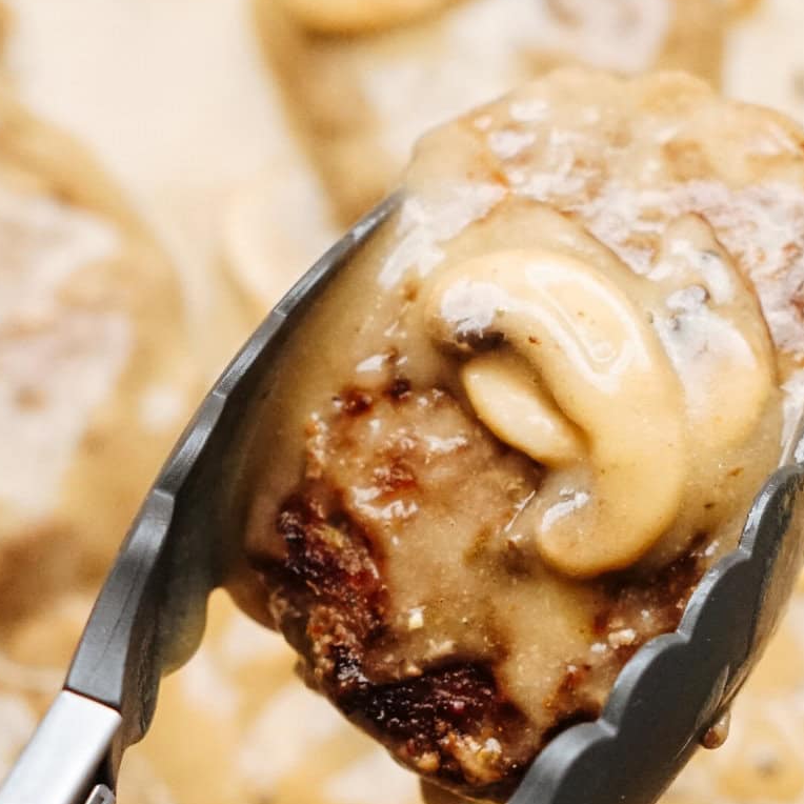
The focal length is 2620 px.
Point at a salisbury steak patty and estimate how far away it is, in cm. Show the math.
Location: (551, 408)
Edges: (336, 699), (774, 114)
Size in the image = √((774 − 336)² + (699 − 114)²) = 731 px
Actual size ≈ 9.0 cm
Distance = focal length × actual size ÷ size in the image = 2620 × 9.0 ÷ 731 = 32.3 cm
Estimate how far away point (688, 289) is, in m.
0.324
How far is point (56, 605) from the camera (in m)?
0.412
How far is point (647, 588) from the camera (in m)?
0.319
